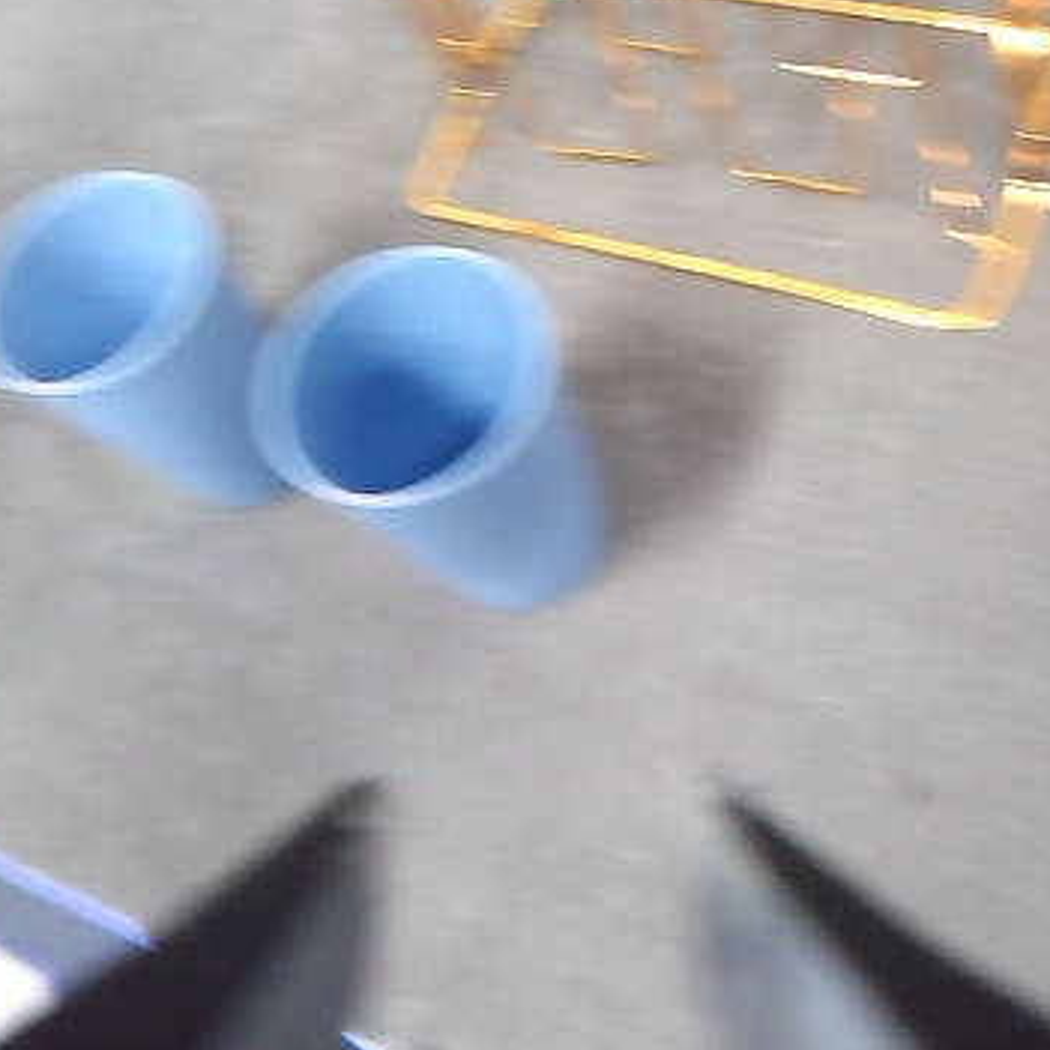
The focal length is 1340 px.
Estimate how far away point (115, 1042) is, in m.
0.08
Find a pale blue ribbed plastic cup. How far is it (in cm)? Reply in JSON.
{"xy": [103, 312], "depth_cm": 47.3}
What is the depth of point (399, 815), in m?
0.43
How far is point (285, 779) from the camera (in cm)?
44.7
